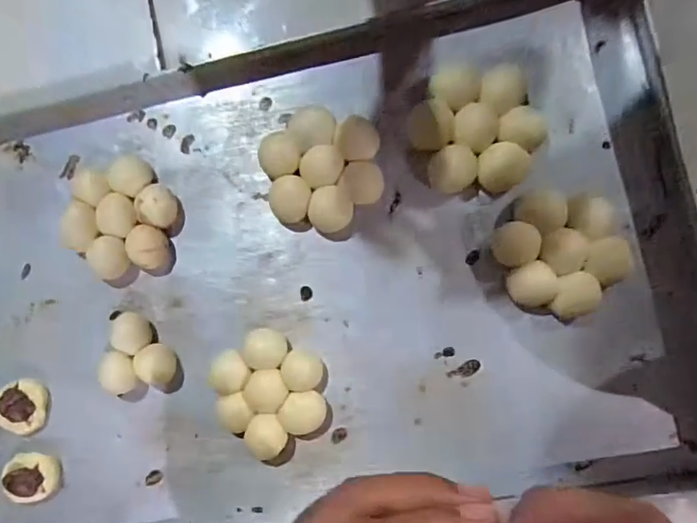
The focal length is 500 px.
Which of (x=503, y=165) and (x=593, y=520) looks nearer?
(x=593, y=520)

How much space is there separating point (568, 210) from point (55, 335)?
0.49 meters

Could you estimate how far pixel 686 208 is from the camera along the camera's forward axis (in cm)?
43.4

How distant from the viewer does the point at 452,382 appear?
459mm

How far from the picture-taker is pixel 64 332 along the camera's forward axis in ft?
1.57

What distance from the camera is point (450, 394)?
458mm

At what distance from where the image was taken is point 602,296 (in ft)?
1.45

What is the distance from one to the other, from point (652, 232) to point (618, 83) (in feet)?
0.44

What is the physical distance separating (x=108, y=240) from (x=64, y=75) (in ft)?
1.23

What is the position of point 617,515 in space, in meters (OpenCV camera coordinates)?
(0.087, 0.083, 0.169)

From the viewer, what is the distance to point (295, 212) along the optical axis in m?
0.46

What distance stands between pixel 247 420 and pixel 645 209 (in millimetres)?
394

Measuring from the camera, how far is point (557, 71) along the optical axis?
1.542 feet

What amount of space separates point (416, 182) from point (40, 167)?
383mm

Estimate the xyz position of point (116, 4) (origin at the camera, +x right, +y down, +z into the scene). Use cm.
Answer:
(-33.4, -36.9, 71.6)

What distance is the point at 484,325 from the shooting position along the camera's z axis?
45.9cm

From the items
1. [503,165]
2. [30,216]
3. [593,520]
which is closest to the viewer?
[593,520]

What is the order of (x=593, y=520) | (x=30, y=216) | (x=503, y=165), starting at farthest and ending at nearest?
(x=30, y=216) > (x=503, y=165) > (x=593, y=520)

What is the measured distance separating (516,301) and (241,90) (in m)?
0.32

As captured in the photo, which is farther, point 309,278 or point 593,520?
point 309,278

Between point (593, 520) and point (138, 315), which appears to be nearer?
point (593, 520)

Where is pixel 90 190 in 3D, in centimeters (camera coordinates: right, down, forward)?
(-24.8, -6.8, 46.8)

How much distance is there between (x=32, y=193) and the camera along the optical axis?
1.634 ft
